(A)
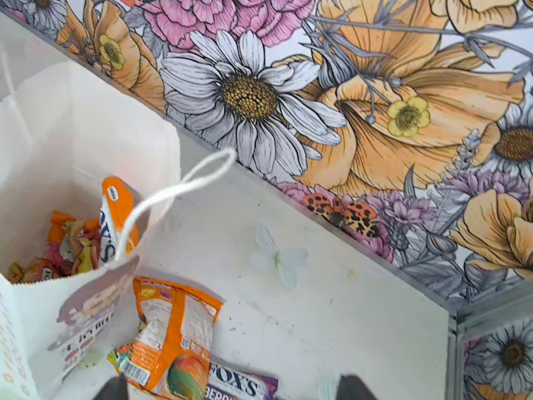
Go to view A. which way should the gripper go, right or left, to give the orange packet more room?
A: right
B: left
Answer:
A
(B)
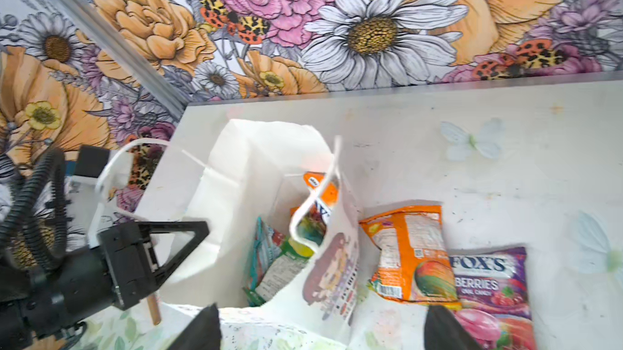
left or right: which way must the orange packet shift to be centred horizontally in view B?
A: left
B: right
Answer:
A
